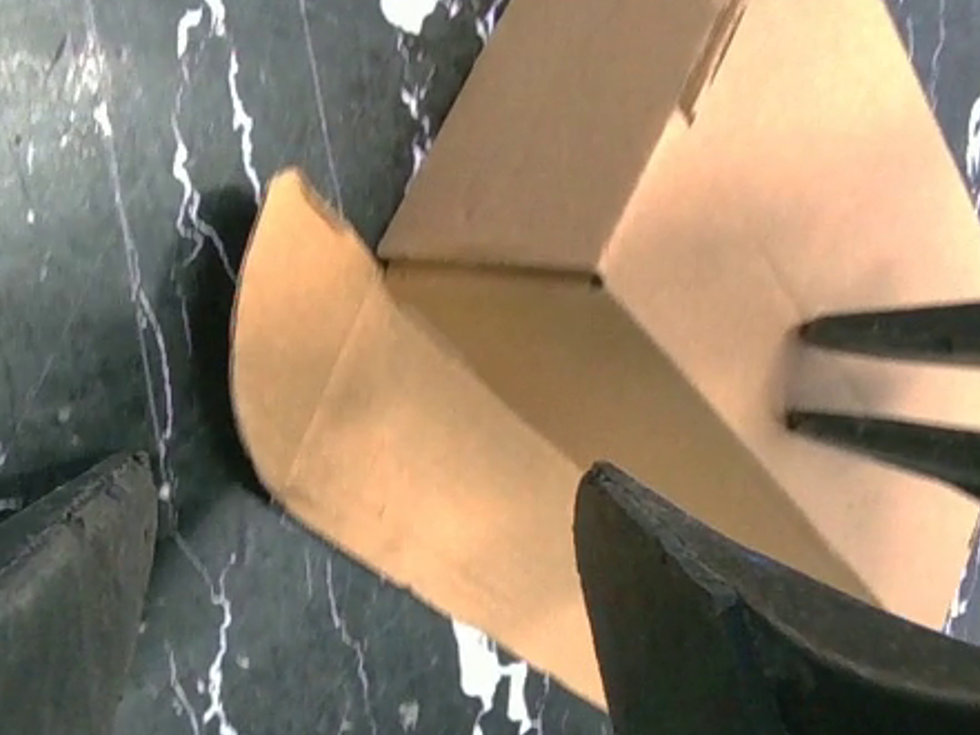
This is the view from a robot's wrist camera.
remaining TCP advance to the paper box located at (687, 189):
1.3 inches
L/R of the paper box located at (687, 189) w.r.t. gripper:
Right
